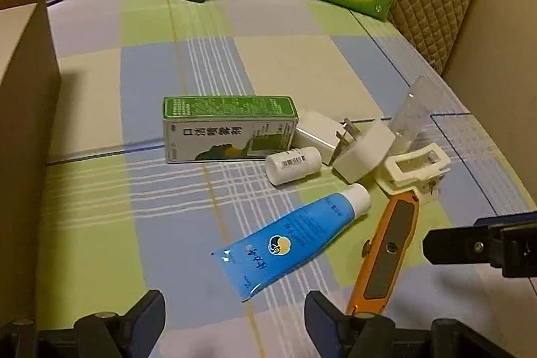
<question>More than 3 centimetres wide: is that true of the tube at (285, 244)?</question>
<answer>Yep</answer>
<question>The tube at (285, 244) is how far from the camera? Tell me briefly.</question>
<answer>Roughly 29.5 centimetres.</answer>
